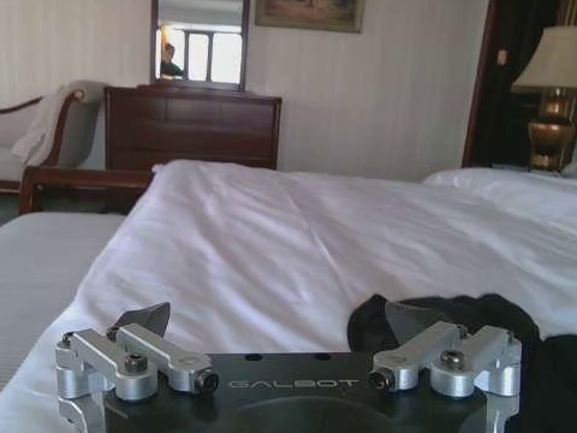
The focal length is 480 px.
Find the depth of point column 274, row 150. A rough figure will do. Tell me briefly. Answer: Estimated at 3.2 meters.
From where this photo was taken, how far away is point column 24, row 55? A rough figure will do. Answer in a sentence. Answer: I'd estimate 3.3 meters.
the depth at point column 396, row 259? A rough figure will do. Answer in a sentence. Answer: Its depth is about 0.9 meters.
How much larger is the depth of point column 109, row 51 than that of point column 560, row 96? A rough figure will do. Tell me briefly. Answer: Roughly 0.8 meters.
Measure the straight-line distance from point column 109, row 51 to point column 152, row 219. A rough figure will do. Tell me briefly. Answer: 2.8 meters or so.
